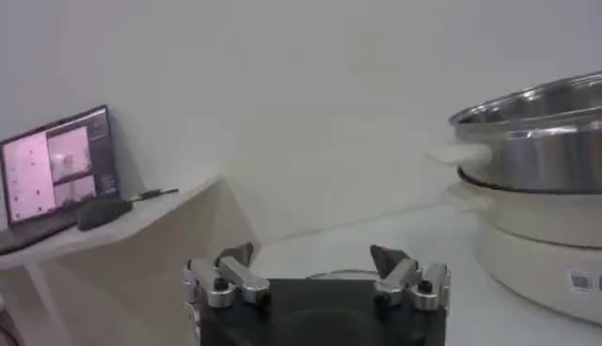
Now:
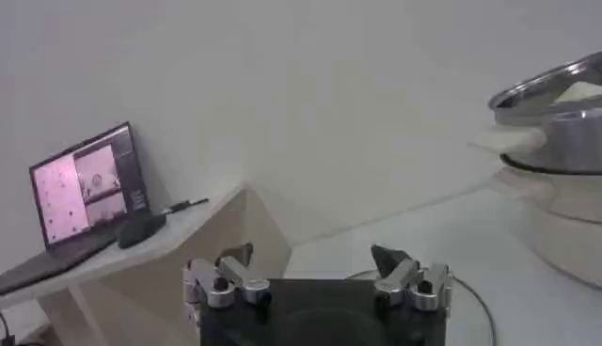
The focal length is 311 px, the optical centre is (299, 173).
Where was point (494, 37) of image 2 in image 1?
[471, 56]
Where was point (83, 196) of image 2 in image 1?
[52, 177]
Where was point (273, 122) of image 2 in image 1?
[252, 119]
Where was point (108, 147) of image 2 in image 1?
[83, 128]
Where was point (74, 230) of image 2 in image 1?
[40, 210]
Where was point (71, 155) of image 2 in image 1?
[44, 134]
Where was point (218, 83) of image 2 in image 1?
[201, 74]
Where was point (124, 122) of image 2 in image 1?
[101, 105]
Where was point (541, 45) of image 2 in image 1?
[513, 69]
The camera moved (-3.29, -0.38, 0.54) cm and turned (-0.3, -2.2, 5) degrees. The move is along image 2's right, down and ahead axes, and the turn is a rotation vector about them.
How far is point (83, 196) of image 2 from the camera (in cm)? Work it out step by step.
In image 1: (52, 177)
Lens distortion: small
Without the rotation = (52, 177) rotated by (0.3, 2.2, -5) degrees = (72, 196)
Disparity in x = 72 - 83 = -11 px
Pixels from centre = 72 - 299 = -227 px
Depth = (focal length * move right - pixels from centre * move ahead) / disparity = (311 * (-3.29) - (-227) * 0.54) / (-11) = (-1023.19 - (-122.58)) / (-11) = -900.61 / (-11) = 81.9 cm
